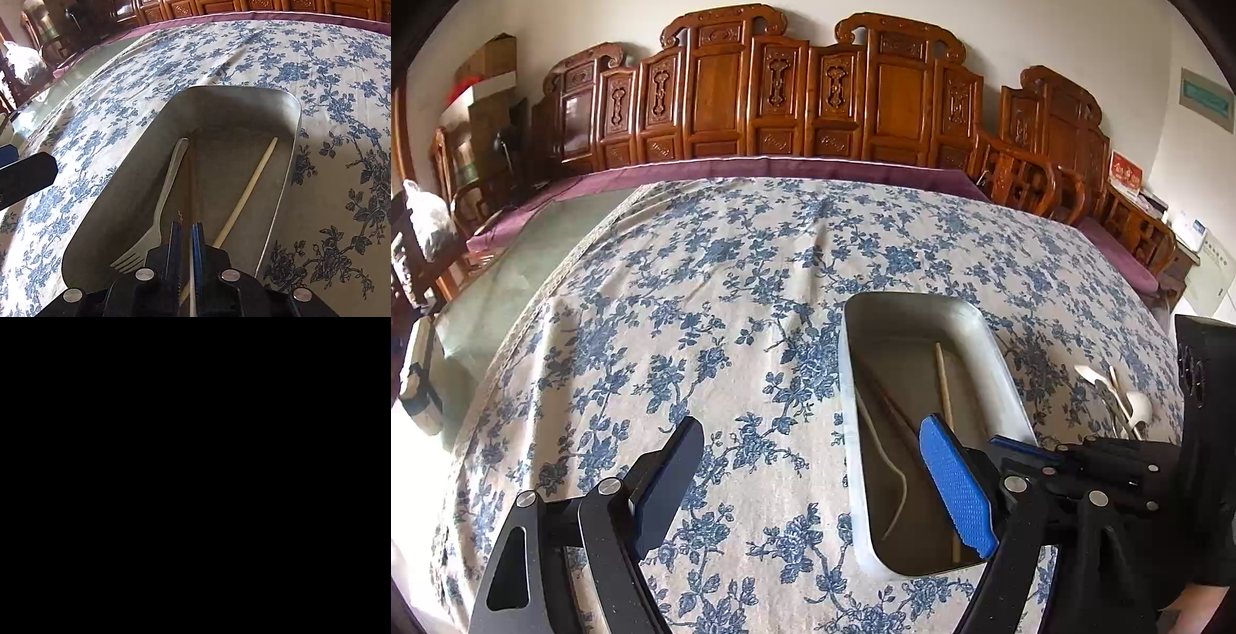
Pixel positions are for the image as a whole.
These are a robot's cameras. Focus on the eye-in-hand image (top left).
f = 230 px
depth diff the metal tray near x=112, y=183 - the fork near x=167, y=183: -4 cm
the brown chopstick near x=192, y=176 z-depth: 22 cm
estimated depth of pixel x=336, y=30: 39 cm
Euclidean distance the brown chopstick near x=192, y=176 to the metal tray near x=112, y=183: 8 cm
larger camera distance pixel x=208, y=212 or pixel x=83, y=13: pixel x=83, y=13
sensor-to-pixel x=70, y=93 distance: 51 cm
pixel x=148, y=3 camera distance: 126 cm
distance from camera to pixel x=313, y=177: 18 cm
